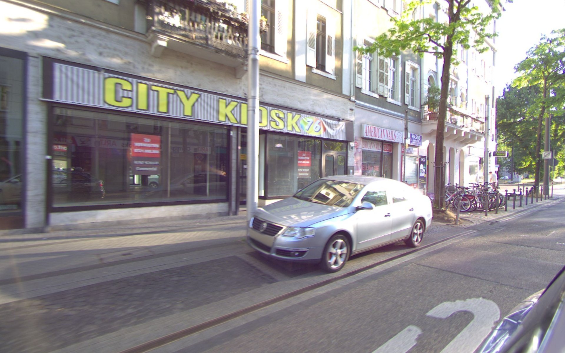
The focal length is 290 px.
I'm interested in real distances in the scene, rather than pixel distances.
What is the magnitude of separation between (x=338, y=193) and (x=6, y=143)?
7.12 metres

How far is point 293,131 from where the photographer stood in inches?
407

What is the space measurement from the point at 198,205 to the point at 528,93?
59058 mm

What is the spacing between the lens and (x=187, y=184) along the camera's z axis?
13.9 meters

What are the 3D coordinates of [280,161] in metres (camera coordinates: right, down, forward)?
(0.10, -0.50, 13.19)

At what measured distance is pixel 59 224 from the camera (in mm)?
6207

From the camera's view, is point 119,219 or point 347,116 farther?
point 347,116

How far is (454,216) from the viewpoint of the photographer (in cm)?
980

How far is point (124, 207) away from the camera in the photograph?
6994 mm

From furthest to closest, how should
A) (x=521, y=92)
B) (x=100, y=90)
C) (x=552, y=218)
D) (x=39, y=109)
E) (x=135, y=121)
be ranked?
(x=521, y=92)
(x=552, y=218)
(x=135, y=121)
(x=100, y=90)
(x=39, y=109)

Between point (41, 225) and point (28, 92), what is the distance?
2.61 m

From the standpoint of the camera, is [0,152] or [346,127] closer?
[0,152]

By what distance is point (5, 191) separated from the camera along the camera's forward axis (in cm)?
634

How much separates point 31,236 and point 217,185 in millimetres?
4601

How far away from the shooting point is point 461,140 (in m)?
21.9

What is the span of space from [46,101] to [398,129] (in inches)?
575

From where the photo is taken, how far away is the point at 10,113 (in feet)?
21.6

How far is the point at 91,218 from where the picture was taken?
6.57 metres

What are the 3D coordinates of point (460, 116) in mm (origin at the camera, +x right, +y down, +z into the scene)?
(13286, -3971, 21400)

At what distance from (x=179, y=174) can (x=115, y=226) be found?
23.0 feet

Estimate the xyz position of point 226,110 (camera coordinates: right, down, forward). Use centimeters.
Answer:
(-155, -179, 862)

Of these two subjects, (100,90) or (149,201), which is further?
(149,201)

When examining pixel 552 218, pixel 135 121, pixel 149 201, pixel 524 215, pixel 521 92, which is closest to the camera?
pixel 149 201
